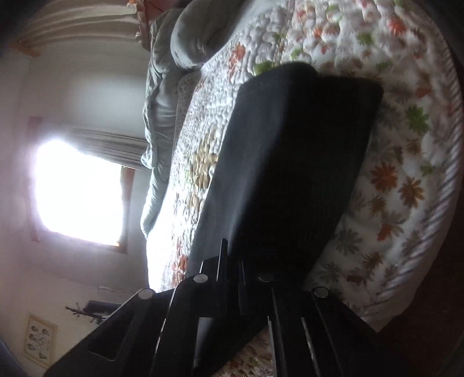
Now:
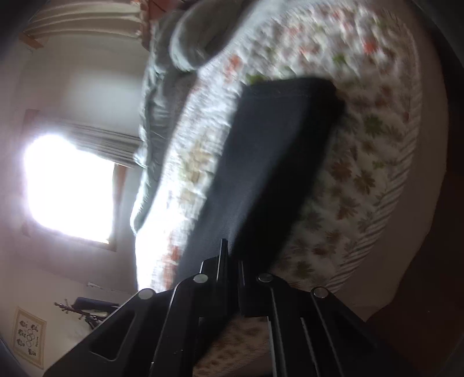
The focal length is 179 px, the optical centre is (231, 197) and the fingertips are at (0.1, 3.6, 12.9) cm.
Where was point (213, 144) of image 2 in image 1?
[218, 142]
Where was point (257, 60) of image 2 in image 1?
[263, 47]
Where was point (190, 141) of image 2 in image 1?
[195, 140]
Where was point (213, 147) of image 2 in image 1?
[218, 145]
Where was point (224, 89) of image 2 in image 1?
[229, 82]
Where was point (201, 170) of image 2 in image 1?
[206, 172]
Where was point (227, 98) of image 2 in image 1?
[232, 91]
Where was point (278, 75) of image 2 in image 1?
[290, 60]
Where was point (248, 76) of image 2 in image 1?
[255, 65]
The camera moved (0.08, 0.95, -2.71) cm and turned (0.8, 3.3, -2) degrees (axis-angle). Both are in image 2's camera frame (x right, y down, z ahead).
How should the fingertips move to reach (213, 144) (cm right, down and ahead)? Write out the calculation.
In image 1: (218, 142)
Lens distortion: small
With the camera's turn undone = (218, 142) rotated by (-0.8, -3.3, 2) degrees = (210, 144)
Disparity in x = 210 - 213 = -3 px, too small to triangulate
Depth: about 22.3 cm
Right of the camera: about -2.3 cm
Down from the camera: about -6.9 cm
From the fingertips = (right, down, depth) - fingertips = (-2.3, -6.9, 22.3) - (0.1, 3.6, 12.9) = (-2.4, -10.5, 9.4) cm
Between the fingers? no
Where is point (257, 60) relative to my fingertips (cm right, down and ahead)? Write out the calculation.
In image 1: (263, 47)
Lens distortion: too large to triangulate
Depth: about 16.5 cm
Right of the camera: about 3.0 cm
Down from the camera: about -16.5 cm
From the fingertips = (right, down, depth) - fingertips = (3.0, -16.5, 16.5) - (0.1, 3.6, 12.9) = (2.9, -20.1, 3.6) cm
Between the fingers? no
